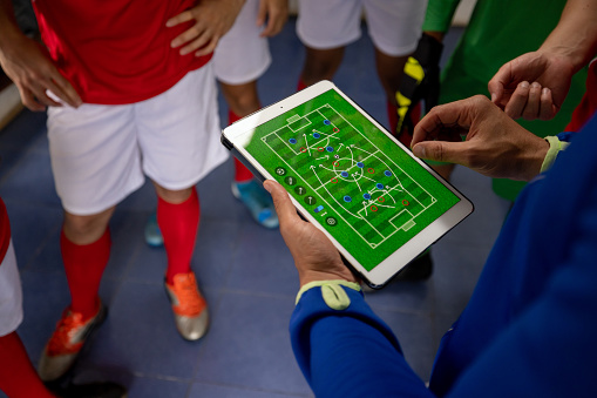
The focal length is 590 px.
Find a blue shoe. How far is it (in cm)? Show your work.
Location: (257, 202)
Edge pixels: (239, 182), (277, 227)
Apparent size = √((277 - 239)² + (227 - 182)²) = 59 px
Real size ≈ 22.2 cm
Depth = focal length × real size / apparent size = 590 × 22.2 / 59 = 222.0 cm
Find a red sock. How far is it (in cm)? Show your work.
Location: (178, 233)
Edge pixels: (171, 283), (192, 188)
Apparent size = √((192 - 171)² + (283 - 188)²) = 97 px
Real size ≈ 29.6 cm
Depth = focal length × real size / apparent size = 590 × 29.6 / 97 = 180.0 cm
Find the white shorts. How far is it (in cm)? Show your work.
Location: (135, 144)
Edge pixels: (53, 170), (217, 116)
Apparent size = √((217 - 53)² + (170 - 116)²) = 173 px
Real size ≈ 45.2 cm
Depth = focal length × real size / apparent size = 590 × 45.2 / 173 = 154.2 cm
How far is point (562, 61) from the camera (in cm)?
135.4
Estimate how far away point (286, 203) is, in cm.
117.5
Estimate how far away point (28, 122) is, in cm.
261.0
